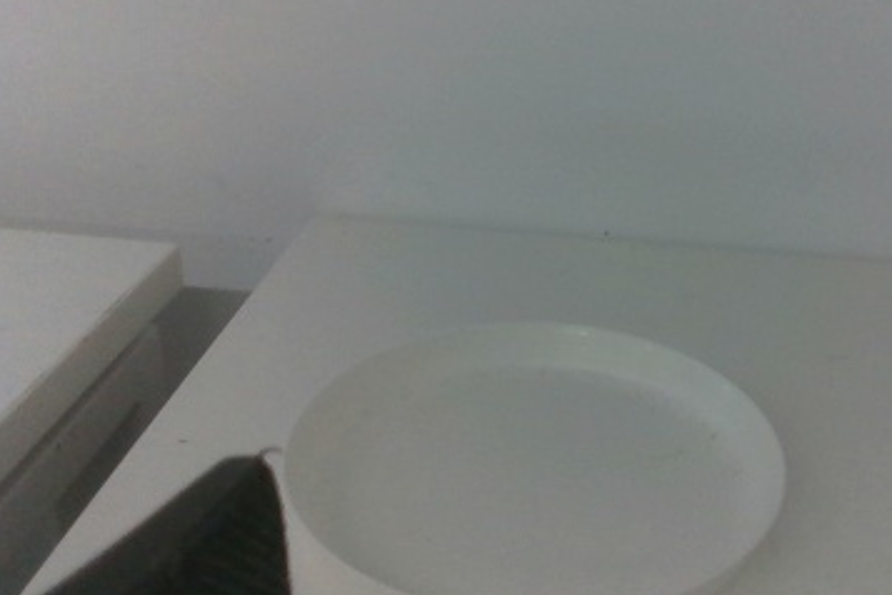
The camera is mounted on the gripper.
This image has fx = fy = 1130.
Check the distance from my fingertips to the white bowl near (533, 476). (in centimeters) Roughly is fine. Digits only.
32
